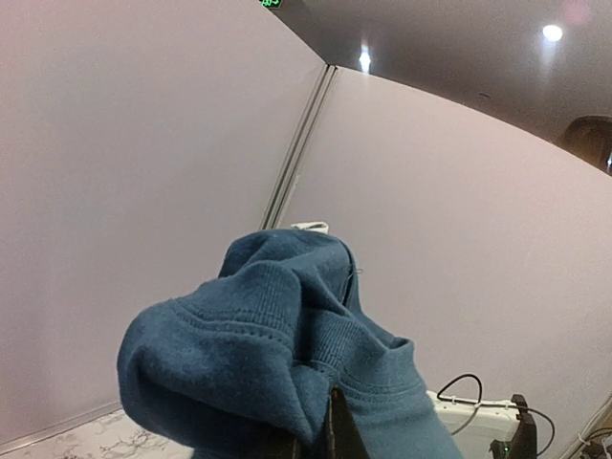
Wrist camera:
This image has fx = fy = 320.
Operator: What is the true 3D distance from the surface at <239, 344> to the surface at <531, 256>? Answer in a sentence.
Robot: The distance from the surface at <239, 344> to the surface at <531, 256> is 0.756 m.
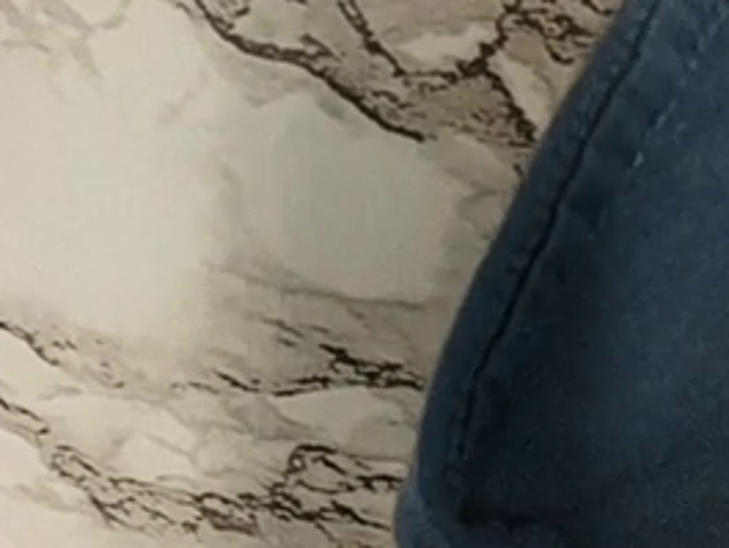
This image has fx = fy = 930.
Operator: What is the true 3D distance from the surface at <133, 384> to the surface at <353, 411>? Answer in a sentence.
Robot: The distance from the surface at <133, 384> to the surface at <353, 411> is 0.034 m.
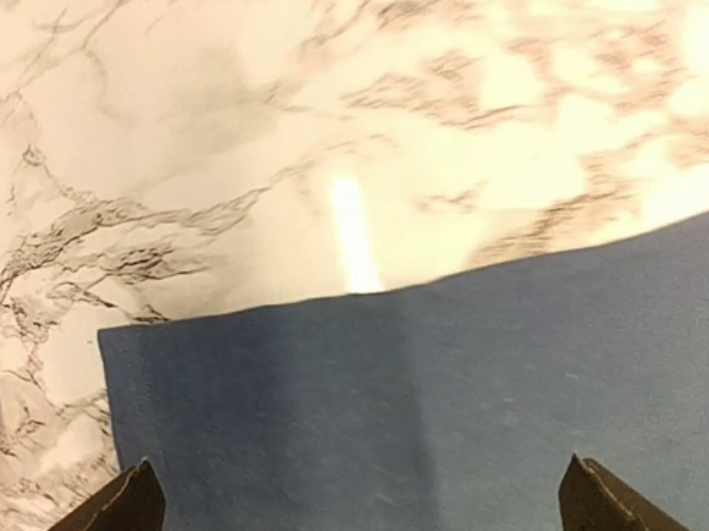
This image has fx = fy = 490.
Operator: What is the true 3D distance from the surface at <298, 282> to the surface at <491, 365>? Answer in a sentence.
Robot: The distance from the surface at <298, 282> to the surface at <491, 365> is 0.090 m.
